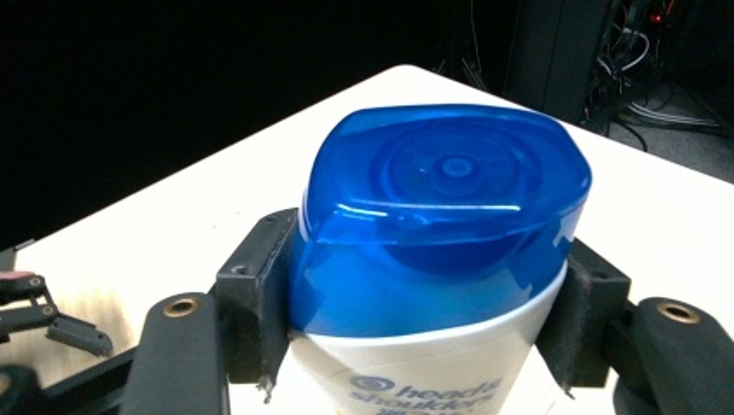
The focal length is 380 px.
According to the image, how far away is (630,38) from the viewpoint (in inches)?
47.59

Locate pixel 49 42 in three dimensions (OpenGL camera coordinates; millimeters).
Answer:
(-592, 312, -700)

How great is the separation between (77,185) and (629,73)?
5.393ft

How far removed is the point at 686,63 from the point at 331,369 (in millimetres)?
1717

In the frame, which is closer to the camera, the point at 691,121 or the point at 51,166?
the point at 51,166

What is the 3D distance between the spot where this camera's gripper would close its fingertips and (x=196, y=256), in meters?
0.27

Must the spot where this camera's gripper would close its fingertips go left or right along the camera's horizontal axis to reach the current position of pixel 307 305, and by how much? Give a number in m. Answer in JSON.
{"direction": "left", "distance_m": 0.021}

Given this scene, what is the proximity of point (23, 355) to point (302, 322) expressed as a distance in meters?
0.33

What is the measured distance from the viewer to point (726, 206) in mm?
279

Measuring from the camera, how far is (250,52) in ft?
3.00

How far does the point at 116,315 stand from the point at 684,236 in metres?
0.43

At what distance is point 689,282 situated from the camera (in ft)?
0.80

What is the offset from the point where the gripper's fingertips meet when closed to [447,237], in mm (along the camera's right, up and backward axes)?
(4, 4, 53)

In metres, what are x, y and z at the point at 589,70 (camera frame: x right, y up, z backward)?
(0.634, 0.393, -1.055)

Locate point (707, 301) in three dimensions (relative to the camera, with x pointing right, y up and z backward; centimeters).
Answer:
(21.2, -5.8, -23.2)

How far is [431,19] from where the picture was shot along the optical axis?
117.4 cm

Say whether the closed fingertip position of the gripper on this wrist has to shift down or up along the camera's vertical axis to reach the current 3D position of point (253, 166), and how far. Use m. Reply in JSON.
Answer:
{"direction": "up", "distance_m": 0.054}

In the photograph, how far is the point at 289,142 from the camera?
43.5 cm

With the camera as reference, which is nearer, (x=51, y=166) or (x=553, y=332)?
(x=553, y=332)

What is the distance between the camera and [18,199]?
2.578 ft

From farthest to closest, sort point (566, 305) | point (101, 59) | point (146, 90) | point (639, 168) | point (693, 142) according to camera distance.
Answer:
point (693, 142)
point (146, 90)
point (101, 59)
point (639, 168)
point (566, 305)

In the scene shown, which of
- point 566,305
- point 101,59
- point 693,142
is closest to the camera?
point 566,305

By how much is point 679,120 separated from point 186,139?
1.57 metres

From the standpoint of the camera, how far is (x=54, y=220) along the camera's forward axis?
84.3 centimetres

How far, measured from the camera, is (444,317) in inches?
2.61

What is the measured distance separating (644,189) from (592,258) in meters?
0.29
